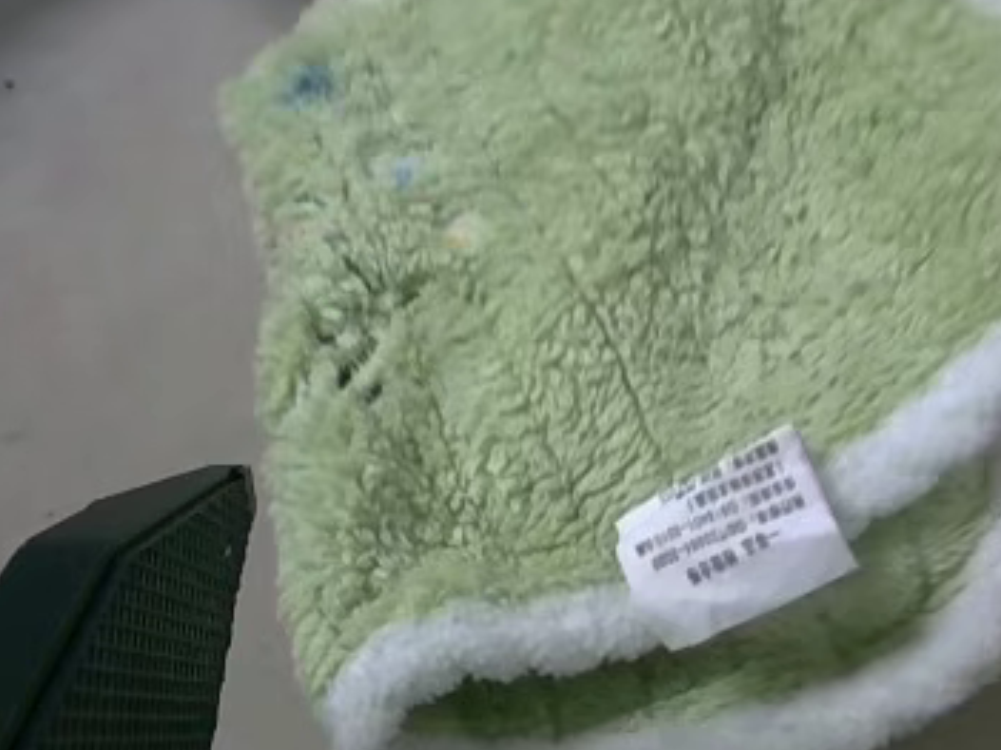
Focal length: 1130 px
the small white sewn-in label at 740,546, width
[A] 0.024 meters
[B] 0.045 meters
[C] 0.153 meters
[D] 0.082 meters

[A] 0.024 meters

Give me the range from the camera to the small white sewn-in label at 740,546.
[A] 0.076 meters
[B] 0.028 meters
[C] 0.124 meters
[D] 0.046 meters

[C] 0.124 meters

